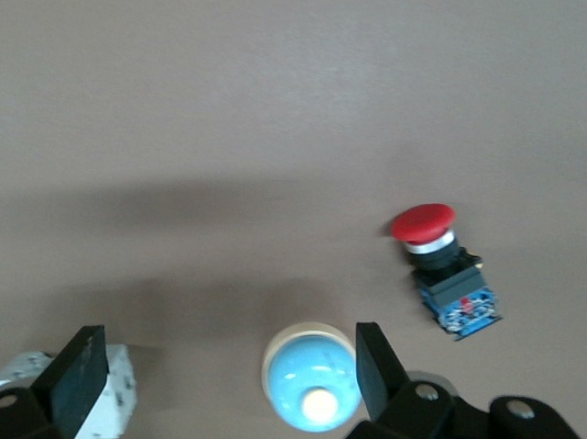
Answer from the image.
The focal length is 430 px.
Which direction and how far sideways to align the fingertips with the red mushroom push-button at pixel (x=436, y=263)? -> Close to 4.6 inches right.
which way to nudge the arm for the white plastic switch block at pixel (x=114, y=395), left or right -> Easy: left.
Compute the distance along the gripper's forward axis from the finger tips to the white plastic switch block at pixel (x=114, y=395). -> I'd say 3.2 inches.
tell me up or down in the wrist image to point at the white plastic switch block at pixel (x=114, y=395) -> Down, toward the white plastic switch block at pixel (x=114, y=395).
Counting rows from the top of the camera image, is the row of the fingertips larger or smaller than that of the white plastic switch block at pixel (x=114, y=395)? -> The row number is smaller for the fingertips.
